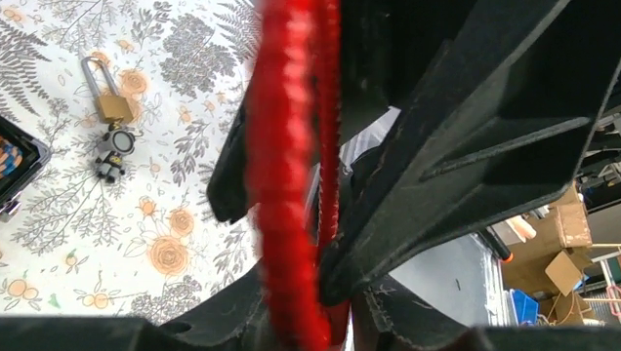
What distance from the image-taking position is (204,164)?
503 millimetres

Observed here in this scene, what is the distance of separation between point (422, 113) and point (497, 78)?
19 mm

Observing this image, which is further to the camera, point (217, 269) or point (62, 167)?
point (217, 269)

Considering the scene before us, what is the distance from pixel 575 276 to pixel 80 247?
3.34 metres

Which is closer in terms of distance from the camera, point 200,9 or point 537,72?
point 537,72

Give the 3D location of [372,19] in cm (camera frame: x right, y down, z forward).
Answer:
(1.9, -4.6, 12.6)

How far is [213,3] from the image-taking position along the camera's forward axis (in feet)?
2.17

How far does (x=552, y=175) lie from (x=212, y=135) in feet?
1.52

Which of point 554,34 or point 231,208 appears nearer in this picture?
point 554,34

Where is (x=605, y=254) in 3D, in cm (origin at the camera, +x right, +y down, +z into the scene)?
(283.5, 76.2, 386.0)

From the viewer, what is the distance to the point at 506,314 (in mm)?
913

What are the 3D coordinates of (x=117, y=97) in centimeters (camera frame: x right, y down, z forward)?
(-20.2, -8.2, 44.9)

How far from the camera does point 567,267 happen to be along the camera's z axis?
9.348 feet

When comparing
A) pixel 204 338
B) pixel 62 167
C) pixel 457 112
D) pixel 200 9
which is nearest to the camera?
pixel 204 338

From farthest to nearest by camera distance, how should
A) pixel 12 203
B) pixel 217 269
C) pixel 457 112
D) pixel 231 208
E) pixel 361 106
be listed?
pixel 217 269, pixel 12 203, pixel 361 106, pixel 231 208, pixel 457 112

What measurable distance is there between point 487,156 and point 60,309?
13.87 inches

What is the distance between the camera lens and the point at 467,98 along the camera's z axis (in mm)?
82

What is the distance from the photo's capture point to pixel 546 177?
0.11m

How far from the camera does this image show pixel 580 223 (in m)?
2.89

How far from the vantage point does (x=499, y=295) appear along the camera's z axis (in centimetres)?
92.8

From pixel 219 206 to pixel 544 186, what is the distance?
9.1 centimetres

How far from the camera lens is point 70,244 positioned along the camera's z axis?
1.180 feet

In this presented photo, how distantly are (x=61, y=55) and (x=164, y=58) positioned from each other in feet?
0.40
